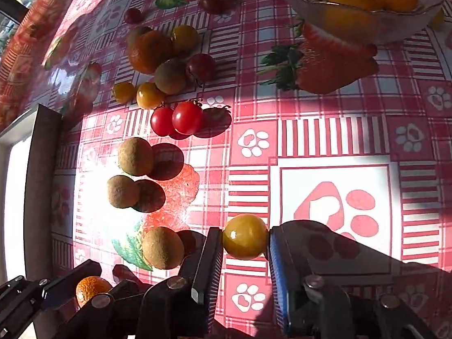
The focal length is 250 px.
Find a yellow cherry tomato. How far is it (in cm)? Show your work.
Pixel: (245, 236)
Edges: (245, 214), (245, 260)
Size in the image = 260 - 214 = 46 px
Real size: about 2.2 cm
Distance = focal length * real size / size in the image = 250 * 2.2 / 46 = 12.0 cm
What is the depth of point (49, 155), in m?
0.21
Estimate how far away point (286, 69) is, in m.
0.16
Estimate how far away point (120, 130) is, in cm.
19.5
